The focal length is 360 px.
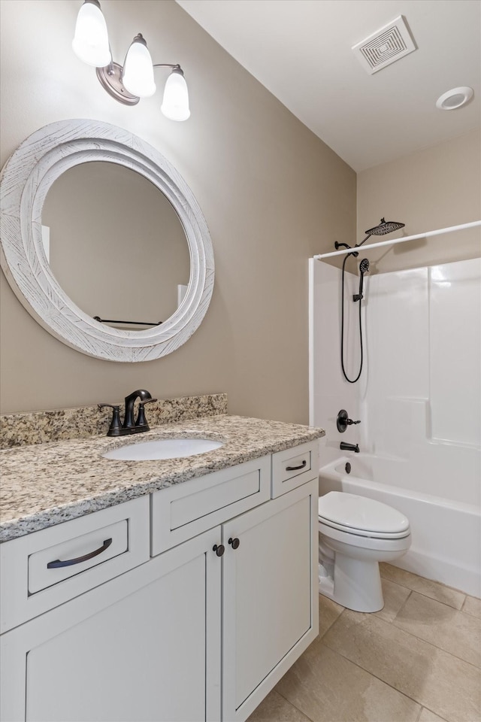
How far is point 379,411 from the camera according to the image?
2.72 meters

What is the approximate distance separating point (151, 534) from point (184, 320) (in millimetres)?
893

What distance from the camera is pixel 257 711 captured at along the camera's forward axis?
1.23m

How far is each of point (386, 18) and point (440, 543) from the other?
100 inches

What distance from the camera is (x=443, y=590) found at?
187 cm

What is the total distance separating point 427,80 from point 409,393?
1883mm

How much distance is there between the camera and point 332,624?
1.63m

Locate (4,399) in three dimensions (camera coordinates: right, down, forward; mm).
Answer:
(-681, 111, 1033)

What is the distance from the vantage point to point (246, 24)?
161 cm

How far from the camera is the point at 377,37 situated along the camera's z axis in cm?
167

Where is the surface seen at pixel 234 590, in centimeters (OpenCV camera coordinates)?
(-2, 64, 100)

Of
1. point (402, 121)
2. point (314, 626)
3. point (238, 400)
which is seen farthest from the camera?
point (402, 121)

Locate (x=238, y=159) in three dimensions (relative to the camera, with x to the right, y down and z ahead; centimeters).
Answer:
(-1, -101, 180)

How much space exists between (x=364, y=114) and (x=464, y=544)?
8.32ft

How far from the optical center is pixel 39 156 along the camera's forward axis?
1084 millimetres

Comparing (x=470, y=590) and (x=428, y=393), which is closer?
(x=470, y=590)

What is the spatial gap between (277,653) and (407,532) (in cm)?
80

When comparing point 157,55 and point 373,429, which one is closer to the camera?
point 157,55

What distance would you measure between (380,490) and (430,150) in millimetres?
2366

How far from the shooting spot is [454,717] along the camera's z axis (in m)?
1.19

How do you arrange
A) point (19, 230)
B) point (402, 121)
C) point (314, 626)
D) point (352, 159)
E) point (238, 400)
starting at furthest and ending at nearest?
point (352, 159), point (402, 121), point (238, 400), point (314, 626), point (19, 230)

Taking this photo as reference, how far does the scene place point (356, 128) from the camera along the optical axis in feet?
7.74

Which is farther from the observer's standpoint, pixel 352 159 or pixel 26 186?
pixel 352 159
